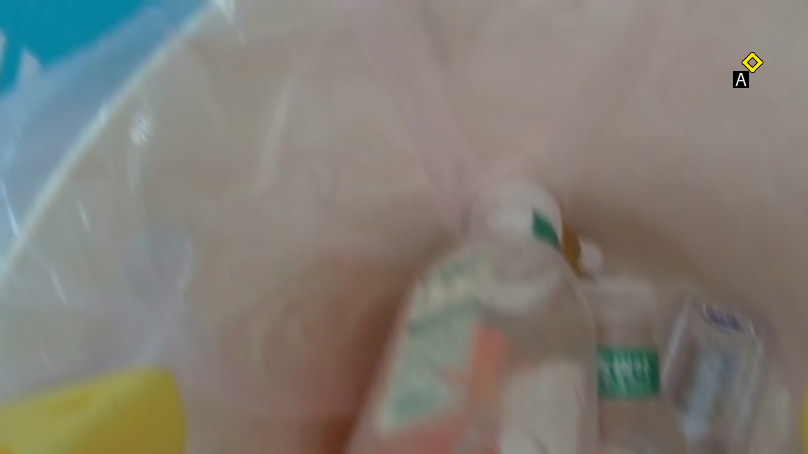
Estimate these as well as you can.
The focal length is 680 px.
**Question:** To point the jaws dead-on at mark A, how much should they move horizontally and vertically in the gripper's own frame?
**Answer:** 8 cm to the right, 0 cm up

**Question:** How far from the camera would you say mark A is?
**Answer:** 21 cm

